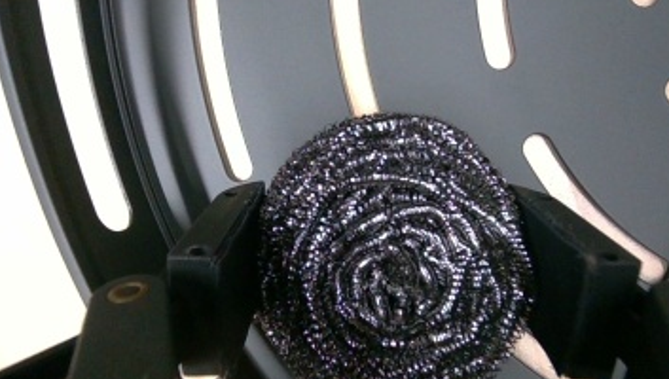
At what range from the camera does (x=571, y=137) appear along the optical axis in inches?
4.55

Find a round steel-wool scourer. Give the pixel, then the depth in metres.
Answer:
[393,252], 0.066 metres

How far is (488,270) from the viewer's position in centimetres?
6.7

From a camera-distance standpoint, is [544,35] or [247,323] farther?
[544,35]

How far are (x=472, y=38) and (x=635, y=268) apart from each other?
2.96 inches

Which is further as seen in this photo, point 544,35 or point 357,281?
point 544,35

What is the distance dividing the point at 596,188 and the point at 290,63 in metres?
0.095

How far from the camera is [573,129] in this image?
0.378 feet

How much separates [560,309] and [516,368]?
6.5 centimetres

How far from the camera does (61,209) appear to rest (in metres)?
0.090

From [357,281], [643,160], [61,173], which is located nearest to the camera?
[357,281]

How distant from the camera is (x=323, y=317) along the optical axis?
0.228 ft

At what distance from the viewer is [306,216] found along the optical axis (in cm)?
7.1

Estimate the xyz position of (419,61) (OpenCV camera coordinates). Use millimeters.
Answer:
(24, -36, 116)

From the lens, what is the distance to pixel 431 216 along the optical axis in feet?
0.217

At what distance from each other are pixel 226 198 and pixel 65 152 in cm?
4.0

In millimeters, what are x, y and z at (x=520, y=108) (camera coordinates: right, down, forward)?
(53, -23, 116)

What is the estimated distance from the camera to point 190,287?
67mm
